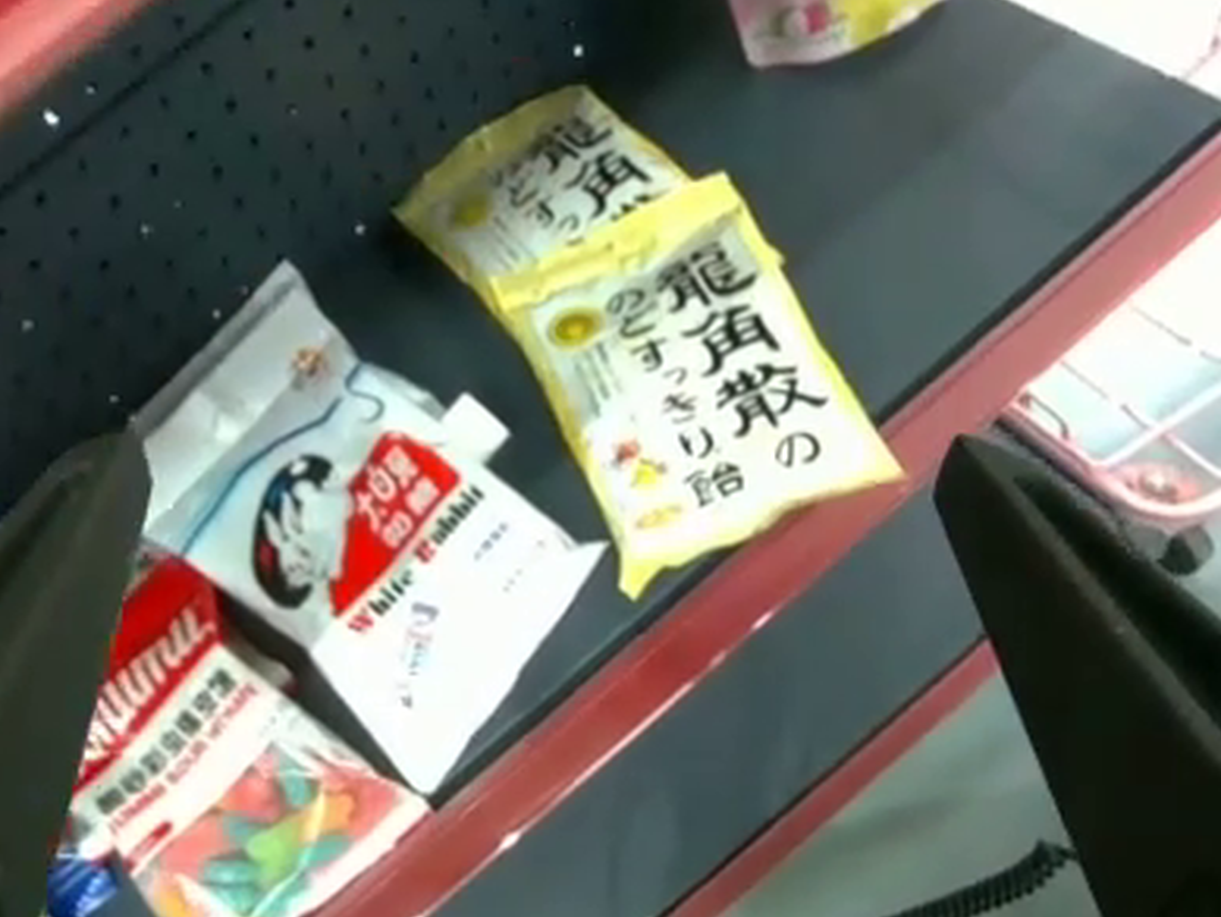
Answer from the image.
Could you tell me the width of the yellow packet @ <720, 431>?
Measured across, the yellow packet @ <720, 431> comes to 123 millimetres.

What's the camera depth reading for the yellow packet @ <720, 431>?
Relative to the camera, the yellow packet @ <720, 431> sits at a depth of 472 millimetres.

